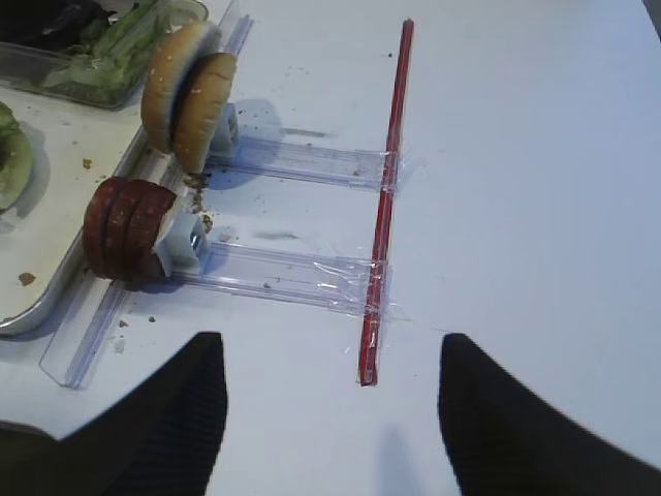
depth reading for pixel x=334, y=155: 0.392 m.
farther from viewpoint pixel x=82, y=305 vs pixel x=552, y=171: Pixel x=552, y=171.
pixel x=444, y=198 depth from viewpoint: 0.370 m.
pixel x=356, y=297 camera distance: 0.317 m.
